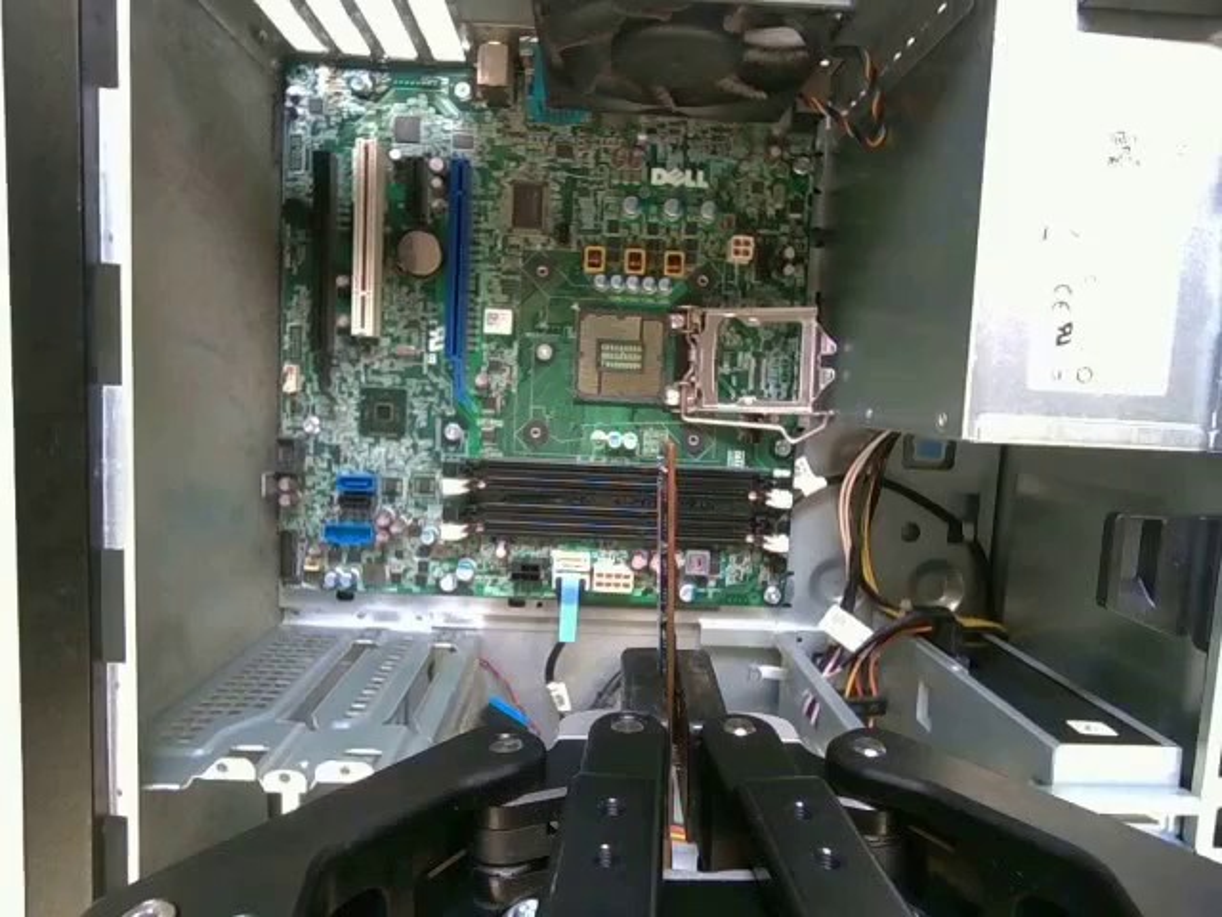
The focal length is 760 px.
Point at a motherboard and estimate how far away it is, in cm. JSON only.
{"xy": [537, 295], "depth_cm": 35.3}
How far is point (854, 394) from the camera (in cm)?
31.3
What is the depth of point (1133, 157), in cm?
21.5
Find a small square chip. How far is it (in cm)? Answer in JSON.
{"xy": [527, 191], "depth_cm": 34.6}
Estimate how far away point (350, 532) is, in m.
0.36
